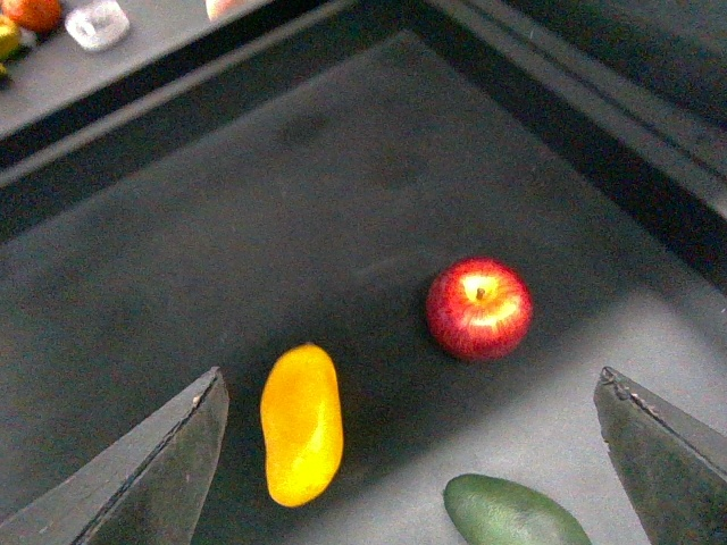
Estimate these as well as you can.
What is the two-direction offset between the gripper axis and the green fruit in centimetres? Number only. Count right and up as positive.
(8.4, -19.8)
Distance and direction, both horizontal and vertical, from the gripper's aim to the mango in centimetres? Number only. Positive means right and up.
(-5.5, -19.1)
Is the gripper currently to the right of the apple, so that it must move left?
no
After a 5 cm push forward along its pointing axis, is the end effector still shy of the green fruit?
yes
